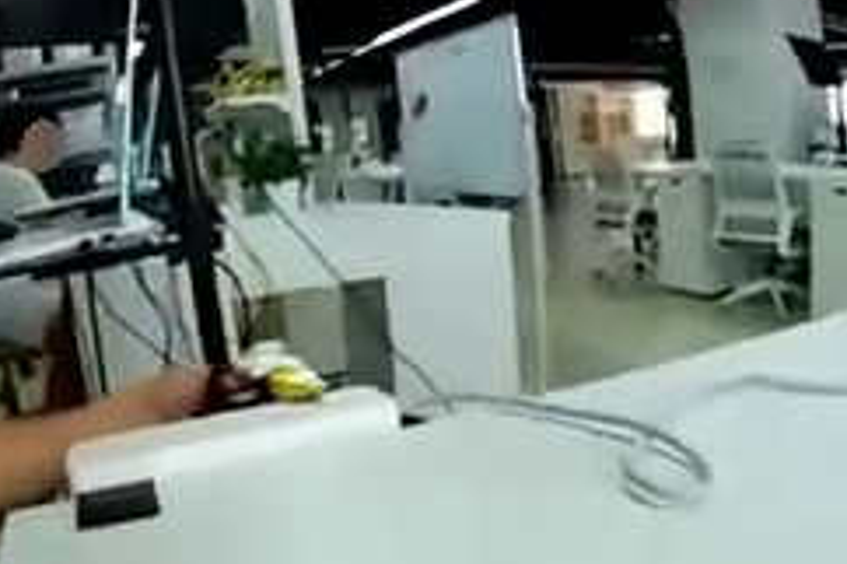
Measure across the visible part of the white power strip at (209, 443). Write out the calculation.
Real size: about 22.5 cm
Opposite edges: (68, 472), (394, 406)
Size in pixels = sqrt((394 - 68)^2 + (472 - 406)^2) = 333 px
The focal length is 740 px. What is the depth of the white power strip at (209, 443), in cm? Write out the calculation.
Depth = focal length * real size / size in pixels = 740 * 22.5 / 333 = 50.0 cm
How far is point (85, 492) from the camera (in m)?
0.43
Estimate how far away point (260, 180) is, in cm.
307.6
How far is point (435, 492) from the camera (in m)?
0.40
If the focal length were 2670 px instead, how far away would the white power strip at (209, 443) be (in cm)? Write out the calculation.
Depth = focal length * real size / size in pixels = 2670 * 22.5 / 333 = 180.4 cm
